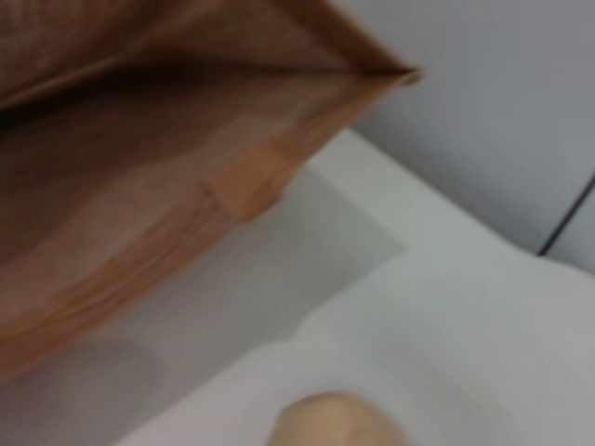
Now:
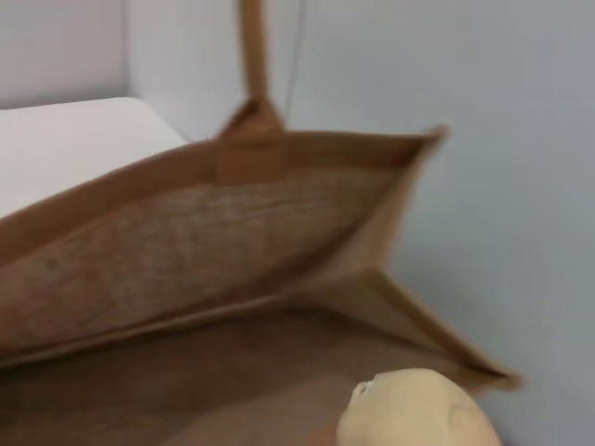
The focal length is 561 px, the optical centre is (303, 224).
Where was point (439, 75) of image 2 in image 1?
out of view
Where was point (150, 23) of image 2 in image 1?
out of view
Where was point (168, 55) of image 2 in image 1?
out of view
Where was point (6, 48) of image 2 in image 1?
out of view
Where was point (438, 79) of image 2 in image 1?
out of view
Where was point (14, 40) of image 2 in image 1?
out of view
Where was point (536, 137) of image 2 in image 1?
out of view
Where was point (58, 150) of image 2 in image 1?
out of view
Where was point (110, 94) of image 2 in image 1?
out of view
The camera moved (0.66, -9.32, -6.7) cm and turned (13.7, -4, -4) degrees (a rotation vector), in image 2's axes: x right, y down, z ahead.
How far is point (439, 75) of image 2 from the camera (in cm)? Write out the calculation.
In image 1: out of view, so can't triangulate
Estimated depth ~ 42.6 cm
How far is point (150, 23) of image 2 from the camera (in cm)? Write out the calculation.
In image 1: out of view, so can't triangulate
Estimated depth ~ 77.0 cm
